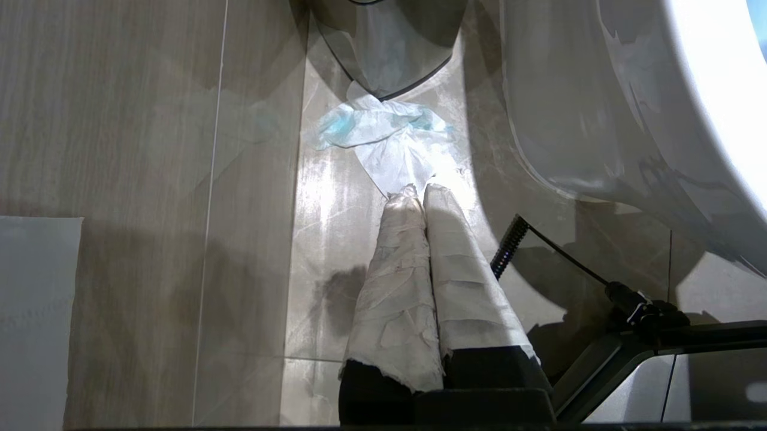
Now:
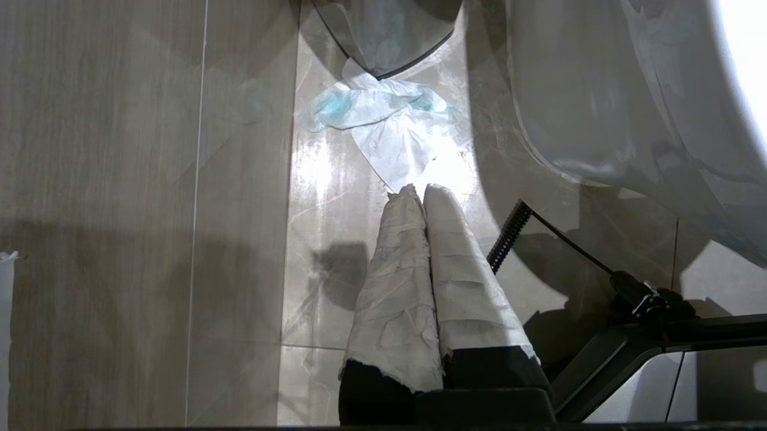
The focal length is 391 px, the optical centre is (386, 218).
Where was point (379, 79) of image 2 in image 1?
[381, 100]
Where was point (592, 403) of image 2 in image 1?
[589, 404]
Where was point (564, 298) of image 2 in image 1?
[563, 311]
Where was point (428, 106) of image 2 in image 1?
[427, 126]
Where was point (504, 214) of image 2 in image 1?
[502, 228]
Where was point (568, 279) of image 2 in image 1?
[566, 292]
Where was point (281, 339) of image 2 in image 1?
[284, 352]
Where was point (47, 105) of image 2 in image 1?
[89, 113]
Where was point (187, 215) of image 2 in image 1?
[201, 221]
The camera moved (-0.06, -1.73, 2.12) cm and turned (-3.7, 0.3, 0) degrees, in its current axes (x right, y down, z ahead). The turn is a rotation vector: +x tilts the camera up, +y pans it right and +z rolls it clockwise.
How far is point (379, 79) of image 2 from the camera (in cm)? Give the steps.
Same point in image 1: (381, 100)
Lens distortion: small
Without the rotation = (381, 100) rotated by (3.7, -0.3, 0) degrees = (379, 72)
Parallax in y = 72 − 79 = -7 px, too small to triangulate
Estimated depth ≈ 59.3 cm
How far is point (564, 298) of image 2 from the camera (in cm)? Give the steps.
Same point in image 1: (563, 311)
Lens distortion: small
Without the rotation = (563, 311) rotated by (3.7, -0.3, 0) degrees = (558, 285)
Parallax in y = 285 − 298 = -13 px
Pixels from centre = 285 − 218 = 67 px
Depth = (focal length × move down − pixels from centre × move ahead) ÷ parallax = (391 × (-1.73) − 67 × 2.12) ÷ (-13) = (-676.43 − 142.04) ÷ (-13) = -818.47 ÷ (-13) = 63.0 cm
